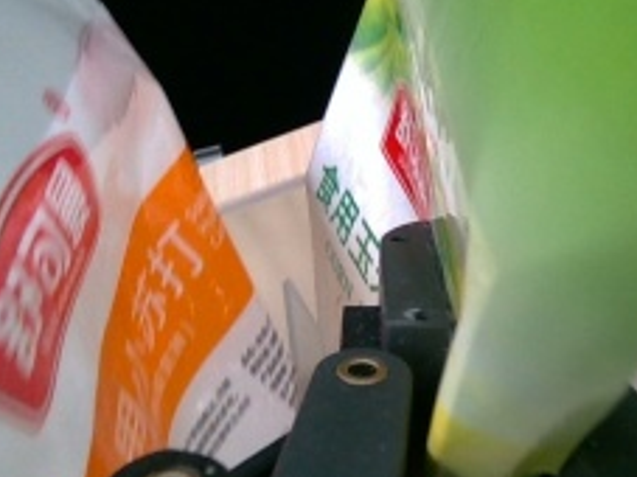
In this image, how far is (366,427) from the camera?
62mm

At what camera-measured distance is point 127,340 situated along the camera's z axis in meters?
0.13

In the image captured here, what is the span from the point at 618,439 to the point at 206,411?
10.9cm

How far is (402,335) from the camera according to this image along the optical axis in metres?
0.08

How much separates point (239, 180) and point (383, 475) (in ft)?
1.00

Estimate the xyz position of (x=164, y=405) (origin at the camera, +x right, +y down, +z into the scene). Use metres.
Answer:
(-0.034, 0.037, 0.139)

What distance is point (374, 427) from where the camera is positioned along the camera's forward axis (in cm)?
6.2

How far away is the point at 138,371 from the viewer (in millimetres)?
134

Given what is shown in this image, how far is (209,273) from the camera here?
15.0cm

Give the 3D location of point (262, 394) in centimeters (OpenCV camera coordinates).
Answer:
(-1.4, 4.0, 15.8)

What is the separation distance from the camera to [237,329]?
154 millimetres

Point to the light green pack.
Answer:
[559, 172]

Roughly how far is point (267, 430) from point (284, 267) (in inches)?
2.64

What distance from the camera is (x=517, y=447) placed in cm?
5.9
